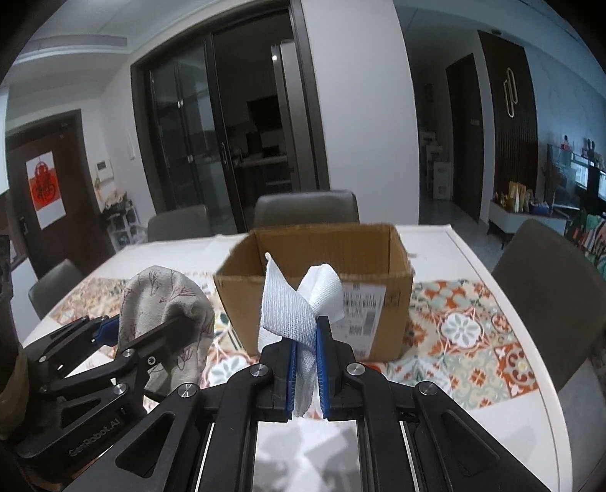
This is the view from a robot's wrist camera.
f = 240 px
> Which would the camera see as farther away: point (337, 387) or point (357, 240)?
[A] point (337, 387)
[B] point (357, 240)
B
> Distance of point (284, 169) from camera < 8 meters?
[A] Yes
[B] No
A
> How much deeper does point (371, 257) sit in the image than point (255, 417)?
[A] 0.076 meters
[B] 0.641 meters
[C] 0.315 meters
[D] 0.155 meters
C
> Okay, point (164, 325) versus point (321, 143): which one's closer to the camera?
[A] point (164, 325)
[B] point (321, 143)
A
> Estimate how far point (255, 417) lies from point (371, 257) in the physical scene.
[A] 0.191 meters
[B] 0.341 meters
B
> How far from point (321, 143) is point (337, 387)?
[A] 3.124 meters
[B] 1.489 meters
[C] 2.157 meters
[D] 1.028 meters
B
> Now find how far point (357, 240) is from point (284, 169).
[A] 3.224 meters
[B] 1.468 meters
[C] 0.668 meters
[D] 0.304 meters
A
